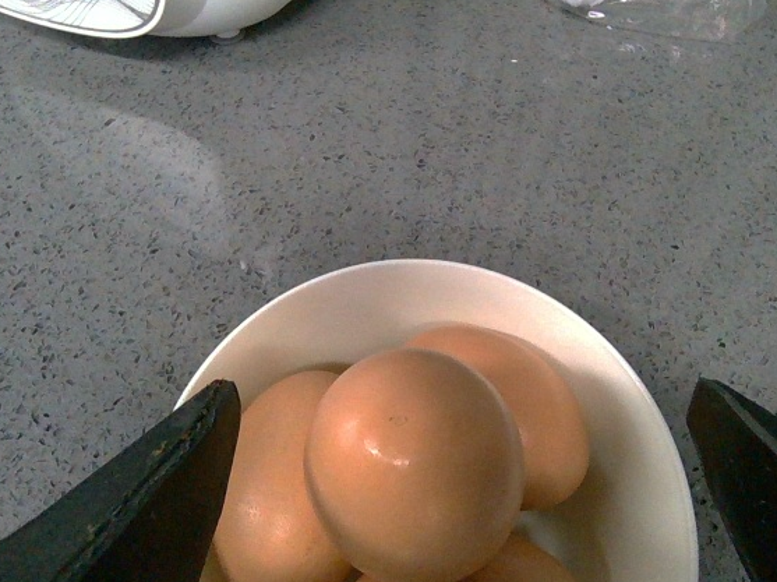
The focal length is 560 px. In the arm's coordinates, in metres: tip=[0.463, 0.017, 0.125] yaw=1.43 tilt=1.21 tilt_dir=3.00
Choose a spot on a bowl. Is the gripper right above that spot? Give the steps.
Bowl: pixel (624, 533)
Going straight down, the gripper lands at: (450, 396)
Gap right in the image ≈ 0.042 m
Gap up in the image ≈ -0.012 m
Image right, in the arm's axes = (cos(yaw), sin(yaw)) = (cos(1.43), sin(1.43)) = (0.140, 0.990)
Image up, in the arm's axes = (-sin(yaw), cos(yaw)) = (-0.990, 0.140)
Move = gap right · image right + gap up · image up = 0.042 · (0.140, 0.990) + (-0.012) · (-0.990, 0.140) = (0.018, 0.040) m
Target = tip + move = (0.463, 0.017) + (0.018, 0.040) = (0.481, 0.057) m
Distance to move = √(0.018² + 0.040²) = 0.044 m
Lined up (within 0.02 m)? 0.044 ≥ 0.02, so no
